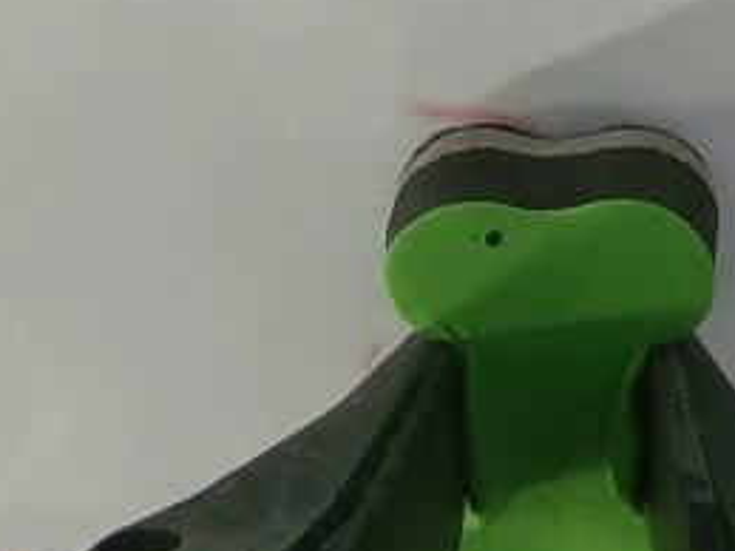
Find the distance between the spot at (157, 339) and the camera. Tell me briefly.

17.6 centimetres.

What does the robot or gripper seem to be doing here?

It seems to be wiping red marks off a white surface with an eraser.

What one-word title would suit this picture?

Erasing

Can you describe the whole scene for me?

A bright green object with a rounded, two-lobed end and a dark and light grey layered pad is held between two dark gripper fingers. The pad is up against a plain whitish surface with faint reddish marks on it. A soft shadow falls across the upper right.

How far does the spot at (160, 399) lie from the point of view of this shot? Tell me briefly.

18.2 centimetres, roughly.

How far is the eraser at (551, 271) from where the picture was taken? Answer in a sentence.

The eraser at (551, 271) sits about 11.6 centimetres away.

